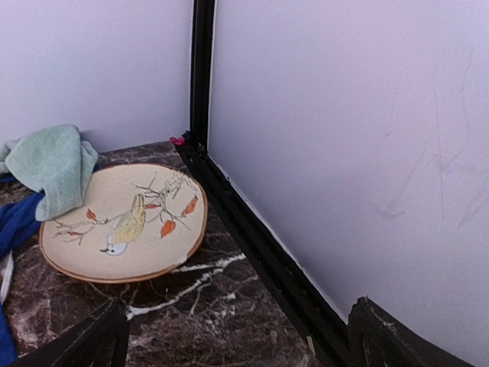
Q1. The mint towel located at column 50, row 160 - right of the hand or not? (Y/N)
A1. N

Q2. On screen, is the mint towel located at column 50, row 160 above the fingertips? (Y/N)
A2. Y

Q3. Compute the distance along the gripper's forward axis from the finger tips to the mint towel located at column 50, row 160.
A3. 23 centimeters

